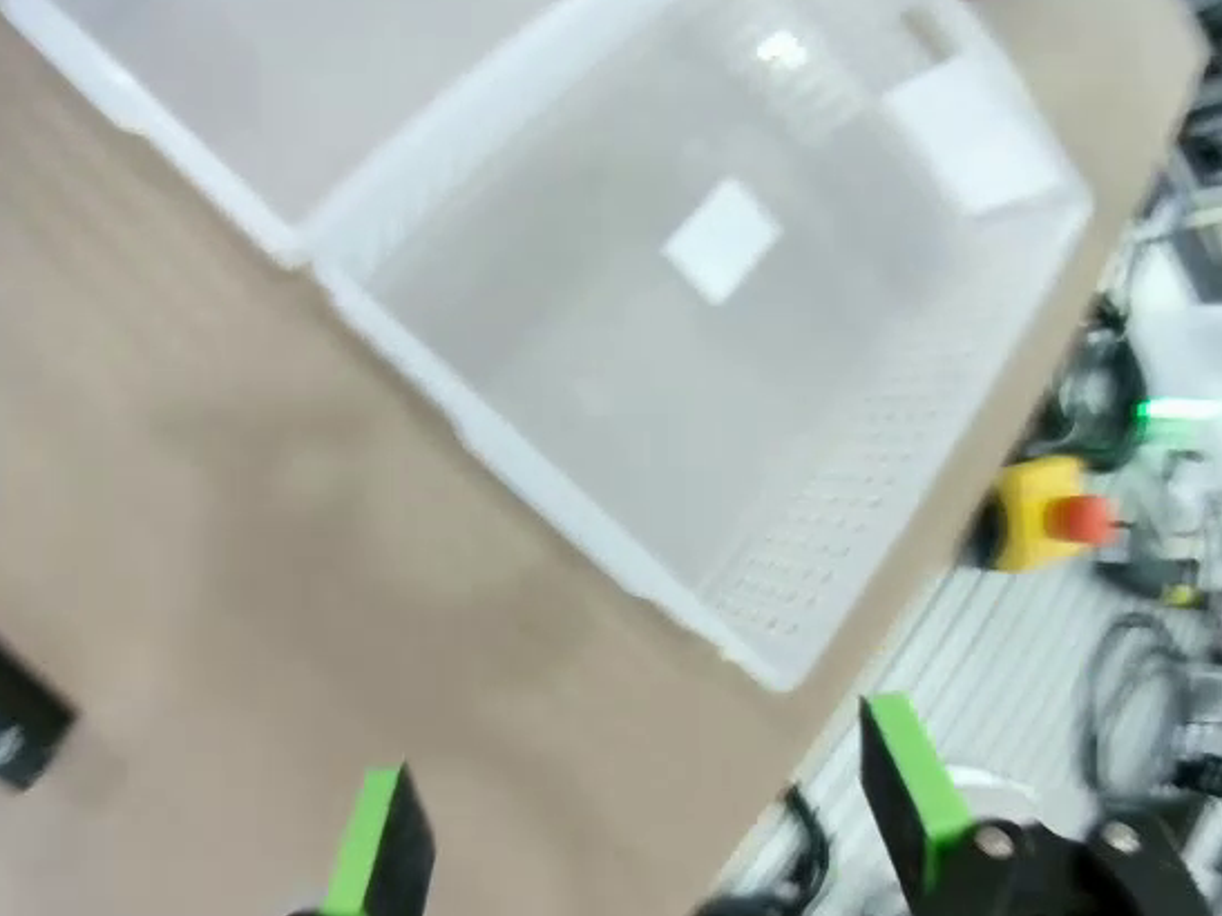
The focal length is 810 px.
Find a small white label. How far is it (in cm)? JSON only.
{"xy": [731, 233], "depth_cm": 34.0}
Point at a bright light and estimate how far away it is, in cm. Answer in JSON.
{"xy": [780, 50], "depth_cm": 34.7}
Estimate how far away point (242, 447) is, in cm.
27.0
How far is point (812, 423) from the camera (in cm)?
36.2
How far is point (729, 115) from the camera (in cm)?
33.7
